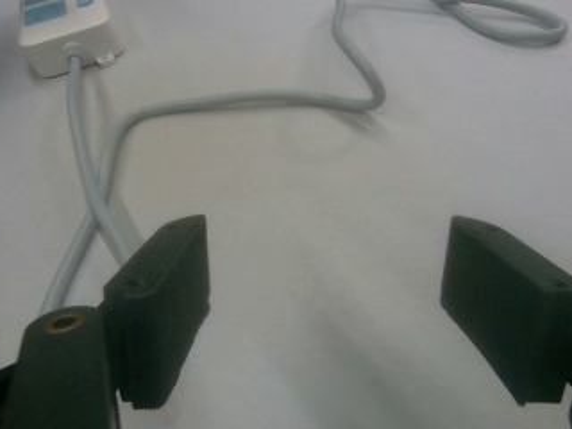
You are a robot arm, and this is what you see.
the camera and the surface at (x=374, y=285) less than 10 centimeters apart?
nope
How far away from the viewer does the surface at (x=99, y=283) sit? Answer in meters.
0.18 meters
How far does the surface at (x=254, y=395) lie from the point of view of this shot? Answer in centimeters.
15 centimeters
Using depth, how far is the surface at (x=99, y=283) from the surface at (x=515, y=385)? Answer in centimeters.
17 centimeters
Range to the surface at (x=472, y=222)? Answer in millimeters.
92 millimeters
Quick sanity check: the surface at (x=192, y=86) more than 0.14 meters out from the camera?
yep
